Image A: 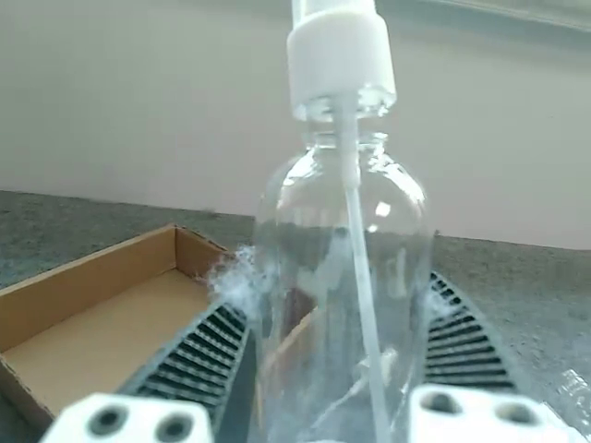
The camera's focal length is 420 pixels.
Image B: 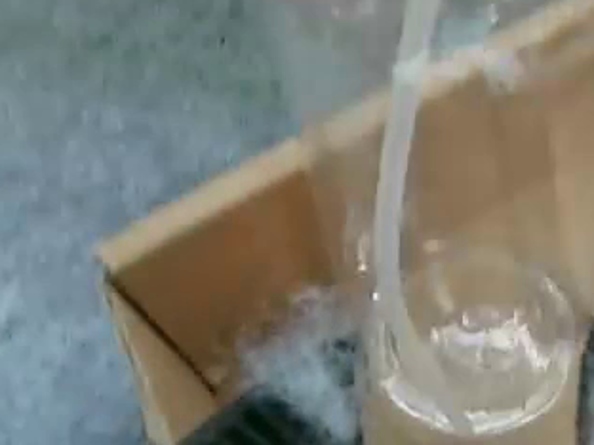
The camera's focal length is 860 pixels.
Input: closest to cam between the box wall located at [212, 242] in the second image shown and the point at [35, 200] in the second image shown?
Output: The box wall located at [212, 242] in the second image shown is in front.
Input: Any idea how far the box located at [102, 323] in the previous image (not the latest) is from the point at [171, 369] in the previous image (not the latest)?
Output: 0.233 metres or so.
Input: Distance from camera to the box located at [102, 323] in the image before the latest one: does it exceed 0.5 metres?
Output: No
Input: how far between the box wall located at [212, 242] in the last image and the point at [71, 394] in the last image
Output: Around 0.054 metres.
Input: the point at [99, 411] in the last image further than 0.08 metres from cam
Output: Yes
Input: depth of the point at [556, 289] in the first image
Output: The point at [556, 289] in the first image sits about 0.427 metres away.
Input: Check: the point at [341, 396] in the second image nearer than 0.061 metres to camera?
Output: No
